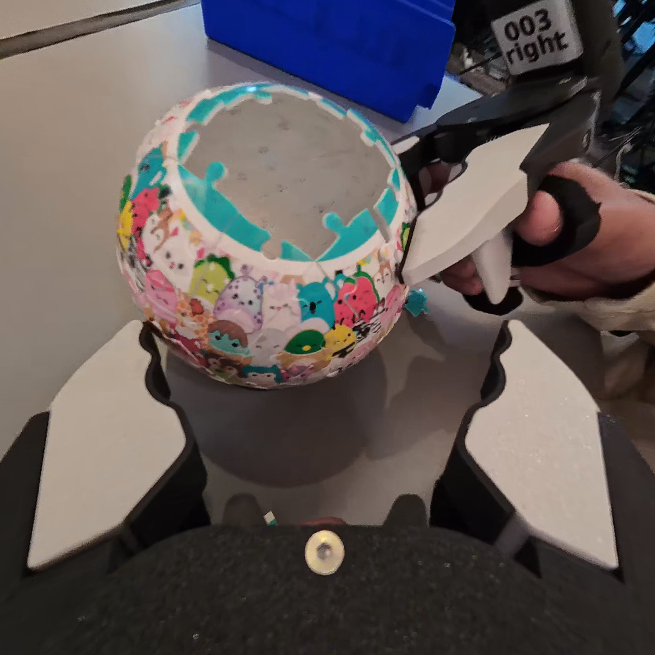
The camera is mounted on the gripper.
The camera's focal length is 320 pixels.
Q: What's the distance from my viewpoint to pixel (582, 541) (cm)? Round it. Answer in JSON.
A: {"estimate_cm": 5}
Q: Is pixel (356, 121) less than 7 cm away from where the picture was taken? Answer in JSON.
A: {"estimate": false}
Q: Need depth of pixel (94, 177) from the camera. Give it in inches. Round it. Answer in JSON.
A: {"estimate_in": 9}
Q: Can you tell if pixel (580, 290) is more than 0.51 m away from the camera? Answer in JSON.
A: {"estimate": false}
